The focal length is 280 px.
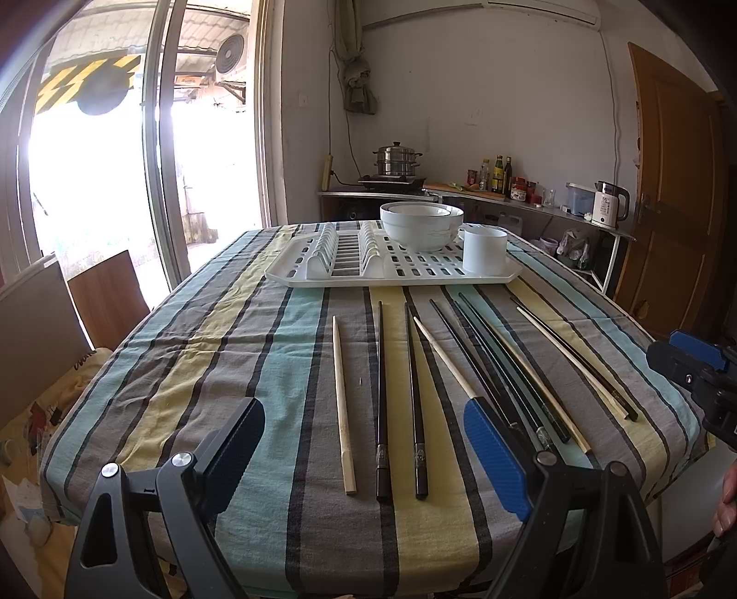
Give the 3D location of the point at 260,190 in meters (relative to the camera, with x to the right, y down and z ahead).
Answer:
(-0.586, -0.738, 1.378)

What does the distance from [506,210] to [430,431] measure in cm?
174.3

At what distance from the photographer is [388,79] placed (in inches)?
56.19

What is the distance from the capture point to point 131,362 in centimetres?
23.4

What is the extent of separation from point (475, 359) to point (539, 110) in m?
1.883

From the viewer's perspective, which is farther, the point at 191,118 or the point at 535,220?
the point at 191,118

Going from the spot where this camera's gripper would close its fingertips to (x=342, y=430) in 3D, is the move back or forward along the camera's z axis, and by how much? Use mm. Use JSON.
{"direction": "forward", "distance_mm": 50}

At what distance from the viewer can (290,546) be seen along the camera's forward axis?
0.369 feet

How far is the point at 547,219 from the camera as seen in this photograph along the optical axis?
1454mm

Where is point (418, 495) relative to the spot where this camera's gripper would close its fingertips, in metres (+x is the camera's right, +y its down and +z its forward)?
(0.030, 0.064, 0.008)

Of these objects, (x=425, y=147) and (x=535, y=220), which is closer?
(x=535, y=220)

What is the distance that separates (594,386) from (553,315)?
5.40 inches

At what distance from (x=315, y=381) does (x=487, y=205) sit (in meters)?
1.686

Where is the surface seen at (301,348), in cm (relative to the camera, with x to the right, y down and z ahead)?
(-6.1, 2.5, 26.5)

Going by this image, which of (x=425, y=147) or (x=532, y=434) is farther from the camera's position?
(x=425, y=147)

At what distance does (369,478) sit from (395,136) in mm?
2049

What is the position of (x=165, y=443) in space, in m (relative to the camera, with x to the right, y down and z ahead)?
(-0.149, 0.090, 0.159)

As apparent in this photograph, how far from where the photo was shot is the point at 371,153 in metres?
1.770

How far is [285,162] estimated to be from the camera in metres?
1.305

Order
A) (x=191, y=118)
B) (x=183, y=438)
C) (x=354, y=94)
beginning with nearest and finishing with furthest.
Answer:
(x=183, y=438) < (x=354, y=94) < (x=191, y=118)

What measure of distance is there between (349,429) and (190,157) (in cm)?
278.8

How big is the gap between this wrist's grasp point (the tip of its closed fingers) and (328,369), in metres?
0.114

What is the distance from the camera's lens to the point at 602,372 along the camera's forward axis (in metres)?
0.218

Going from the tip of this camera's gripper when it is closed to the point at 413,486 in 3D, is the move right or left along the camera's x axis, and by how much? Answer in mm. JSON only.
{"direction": "right", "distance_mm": 29}

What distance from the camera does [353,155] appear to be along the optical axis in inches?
69.49

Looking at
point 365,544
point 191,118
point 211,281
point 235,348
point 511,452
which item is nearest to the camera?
point 511,452

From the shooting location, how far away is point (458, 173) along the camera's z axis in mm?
1600
